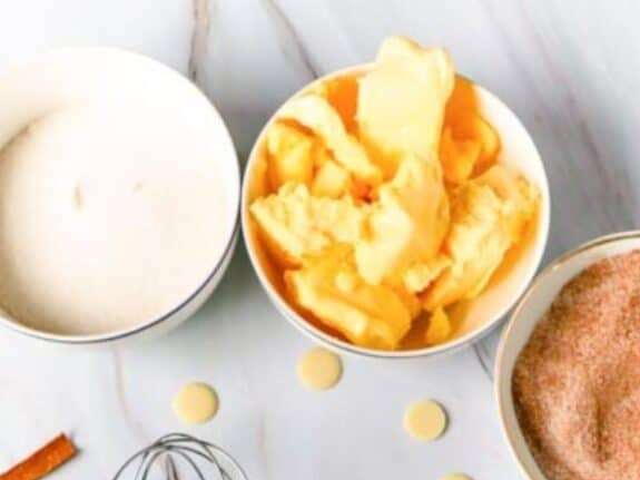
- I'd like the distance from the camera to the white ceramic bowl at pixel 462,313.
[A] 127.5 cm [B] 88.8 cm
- [B]
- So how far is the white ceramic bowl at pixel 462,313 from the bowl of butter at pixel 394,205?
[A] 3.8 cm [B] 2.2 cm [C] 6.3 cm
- [C]
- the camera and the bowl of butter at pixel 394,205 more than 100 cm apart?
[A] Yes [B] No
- [B]
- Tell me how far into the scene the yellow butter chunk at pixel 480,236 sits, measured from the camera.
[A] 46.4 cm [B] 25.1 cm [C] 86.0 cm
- [C]
